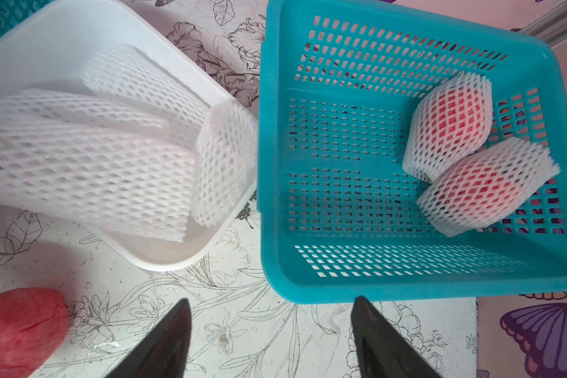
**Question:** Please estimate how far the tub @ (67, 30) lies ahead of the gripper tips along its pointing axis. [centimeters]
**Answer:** 18.5

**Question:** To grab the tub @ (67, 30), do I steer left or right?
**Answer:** left

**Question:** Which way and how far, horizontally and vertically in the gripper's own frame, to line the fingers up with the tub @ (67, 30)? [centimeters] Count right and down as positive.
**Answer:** (-19.8, -12.0)

